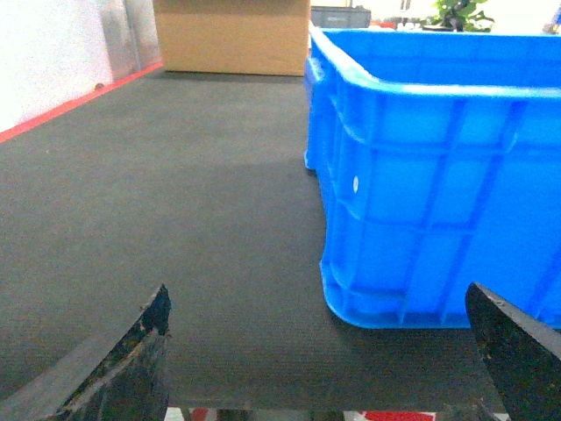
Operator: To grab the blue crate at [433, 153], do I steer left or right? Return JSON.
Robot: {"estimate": "right"}
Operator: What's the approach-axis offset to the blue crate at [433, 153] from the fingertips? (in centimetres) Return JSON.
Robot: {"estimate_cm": 10}
